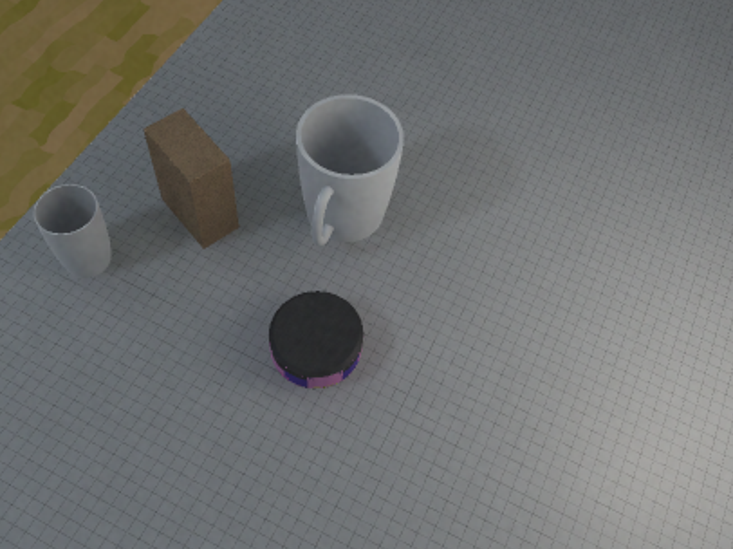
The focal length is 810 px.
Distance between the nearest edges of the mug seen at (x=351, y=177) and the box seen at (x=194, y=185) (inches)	2.4 in
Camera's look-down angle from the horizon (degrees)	61°
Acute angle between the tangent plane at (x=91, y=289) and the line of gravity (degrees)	90°
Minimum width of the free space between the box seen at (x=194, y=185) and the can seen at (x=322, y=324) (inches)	4.3 in
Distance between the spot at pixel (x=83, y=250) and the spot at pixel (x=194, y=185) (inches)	4.7 in
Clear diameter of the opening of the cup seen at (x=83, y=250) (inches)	2.0 in
